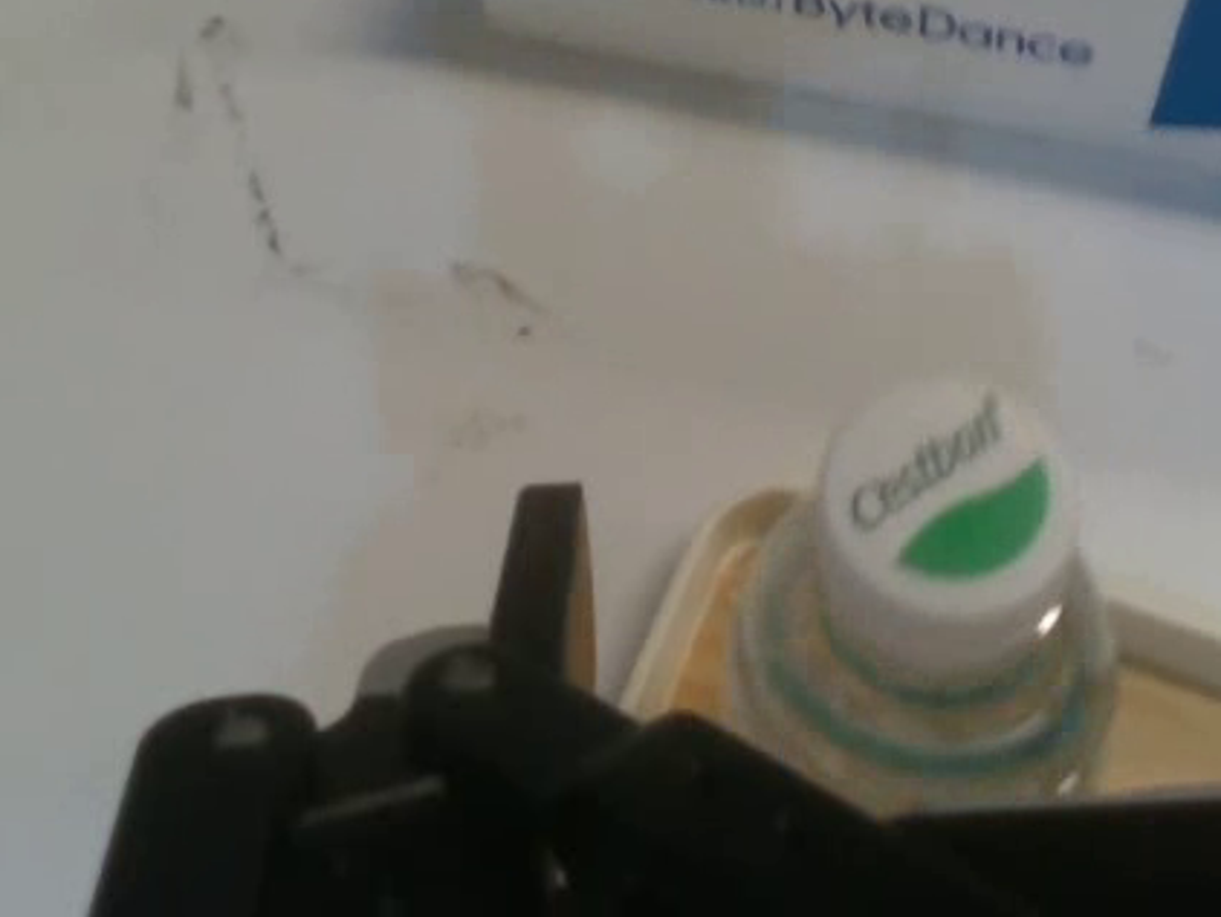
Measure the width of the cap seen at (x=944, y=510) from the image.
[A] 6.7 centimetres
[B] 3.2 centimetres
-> B
